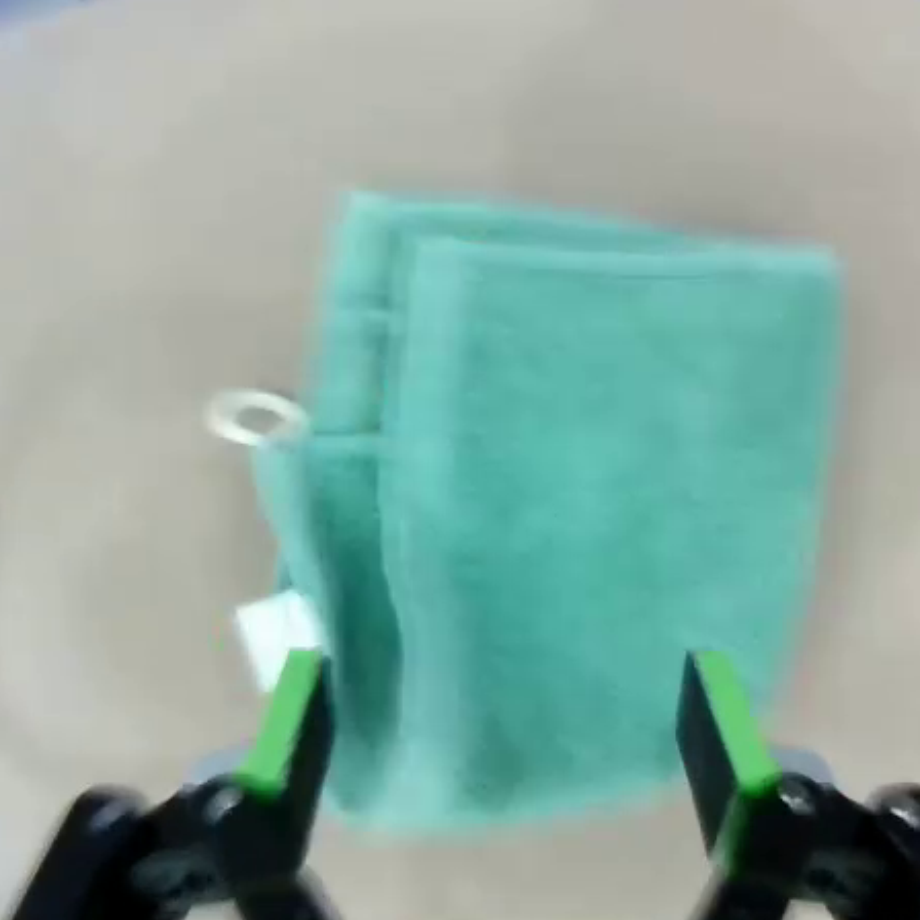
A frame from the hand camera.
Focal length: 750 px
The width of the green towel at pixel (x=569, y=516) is 201 mm.
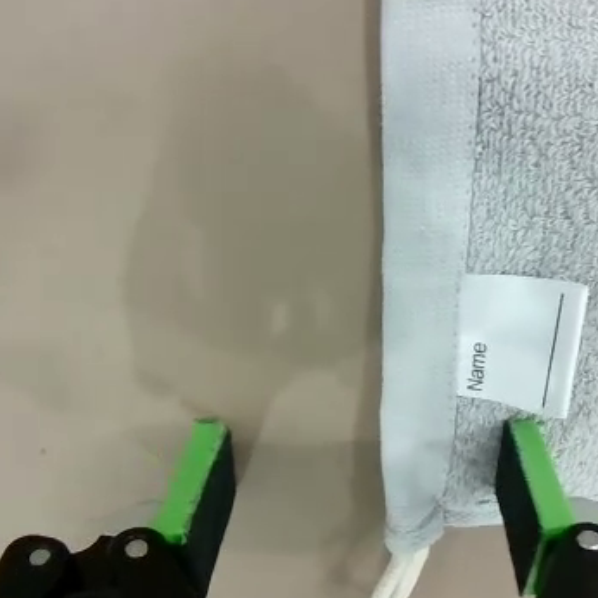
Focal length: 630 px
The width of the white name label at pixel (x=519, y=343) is 27 mm.
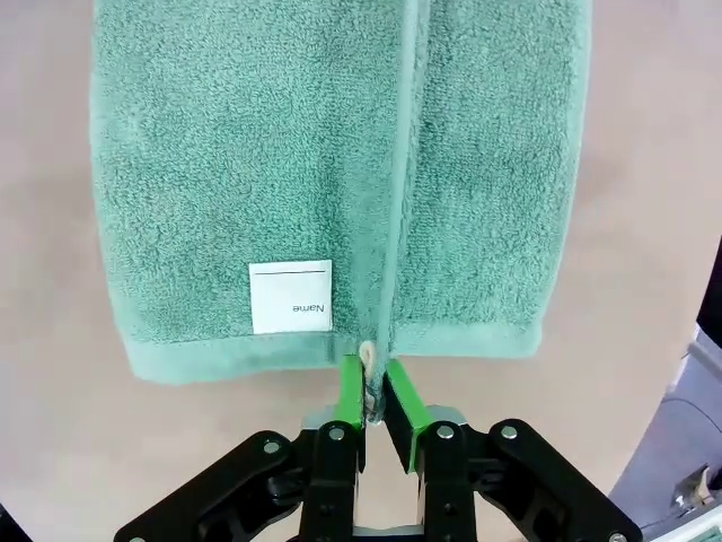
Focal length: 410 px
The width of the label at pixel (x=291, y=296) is 32 mm.
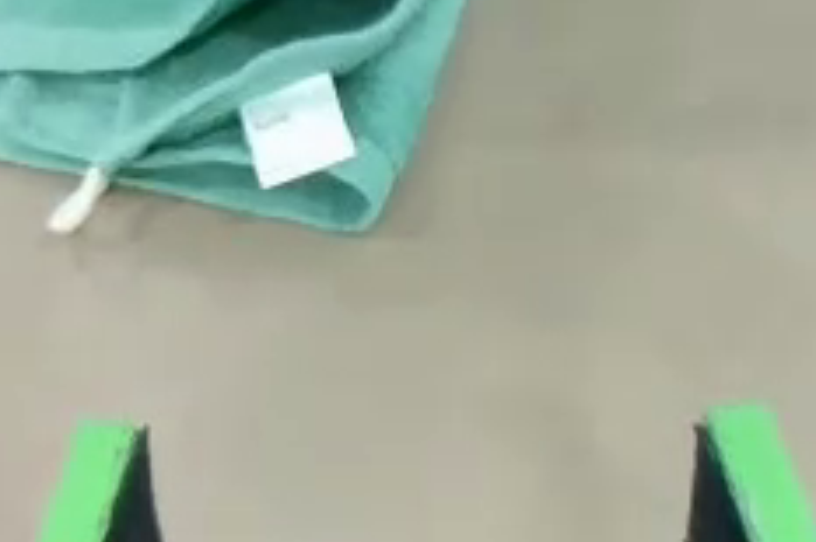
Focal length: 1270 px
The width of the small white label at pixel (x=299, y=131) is 33 mm.
